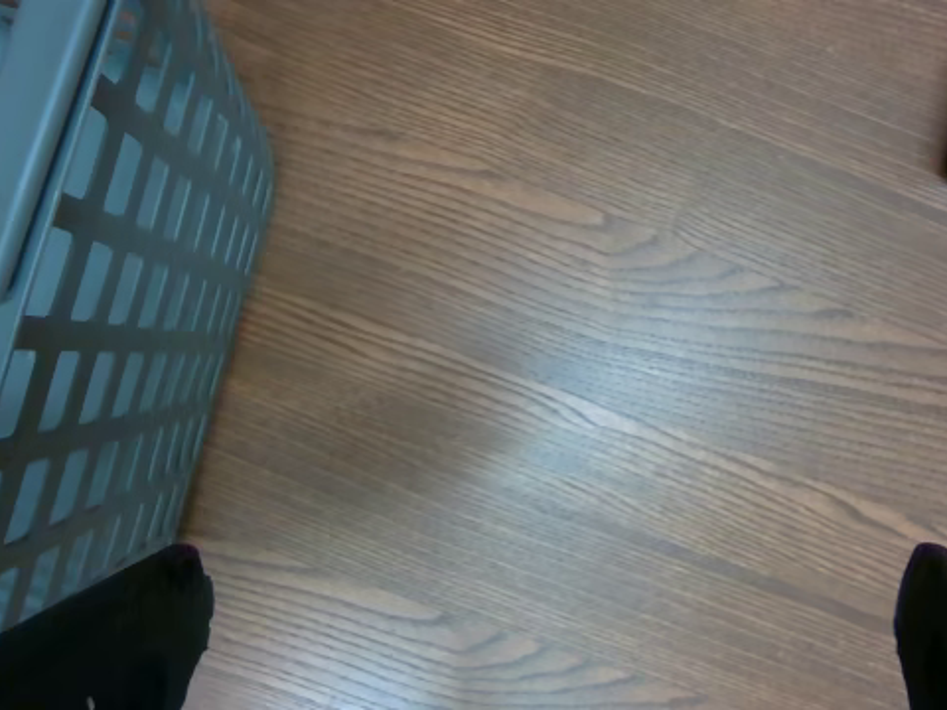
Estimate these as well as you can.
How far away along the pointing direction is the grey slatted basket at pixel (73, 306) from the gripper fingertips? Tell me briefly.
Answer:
Around 11.3 cm to go.
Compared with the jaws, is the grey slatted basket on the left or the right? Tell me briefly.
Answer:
Should be left.
